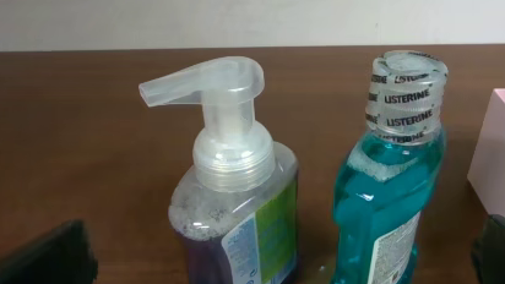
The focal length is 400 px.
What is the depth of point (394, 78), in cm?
16.3
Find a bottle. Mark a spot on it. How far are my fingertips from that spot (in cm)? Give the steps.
Where the fingertips would meet: at (284, 238), depth ≈ 9.5 cm
Bottle: at (233, 201), depth ≈ 19.5 cm
Ahead = object depth - fingertip depth = 19.5 - 9.5 = 10.0 cm
Right of the fingertips ≈ -2.6 cm
Down from the fingertips ≈ 1.7 cm
Distance = √(ahead² + right² + down²) = √(10.0² + (-2.6)² + 1.7²) = 10.5 cm
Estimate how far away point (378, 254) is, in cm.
18.2
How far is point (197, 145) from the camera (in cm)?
19.4
